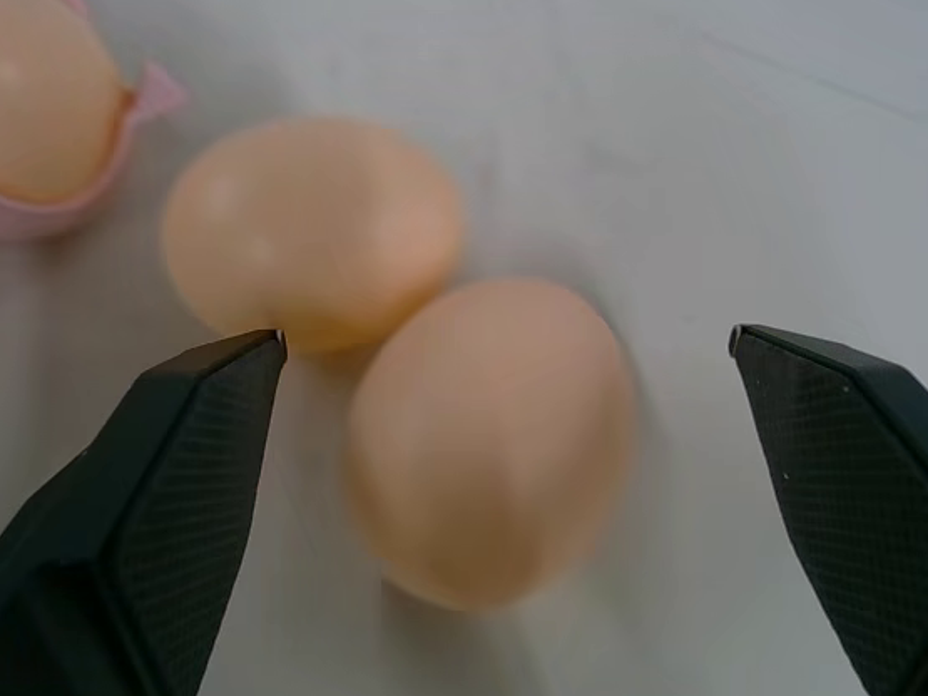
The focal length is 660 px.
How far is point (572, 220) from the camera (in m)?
0.155
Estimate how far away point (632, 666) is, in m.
0.103
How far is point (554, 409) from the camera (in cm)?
10.2
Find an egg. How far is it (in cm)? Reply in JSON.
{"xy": [485, 457], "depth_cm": 9.5}
